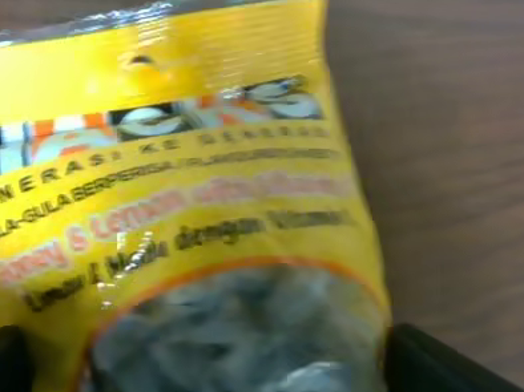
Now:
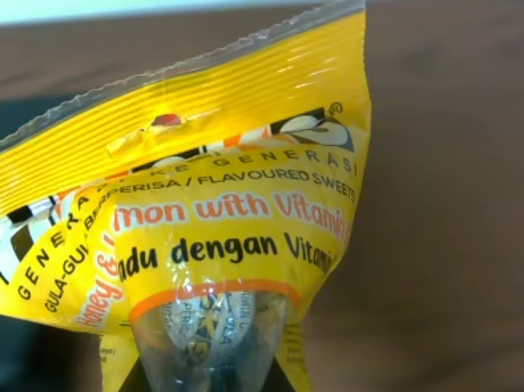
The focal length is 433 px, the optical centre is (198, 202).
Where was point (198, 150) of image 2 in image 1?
moved
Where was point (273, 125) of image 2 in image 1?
moved
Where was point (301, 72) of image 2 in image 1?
moved
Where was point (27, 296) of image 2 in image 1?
moved
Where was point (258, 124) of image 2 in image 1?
moved
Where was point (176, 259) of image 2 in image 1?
moved
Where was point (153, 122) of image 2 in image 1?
moved
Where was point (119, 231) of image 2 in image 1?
moved
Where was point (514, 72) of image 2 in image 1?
out of view
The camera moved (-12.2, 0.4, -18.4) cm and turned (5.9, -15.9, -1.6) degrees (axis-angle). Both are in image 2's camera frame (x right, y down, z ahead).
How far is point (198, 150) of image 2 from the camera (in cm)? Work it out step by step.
Match in image 1: it moved, so can't triangulate
Estimated depth ≈ 9.7 cm
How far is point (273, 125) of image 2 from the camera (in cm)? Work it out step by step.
Match in image 1: it moved, so can't triangulate
Estimated depth ≈ 9.9 cm
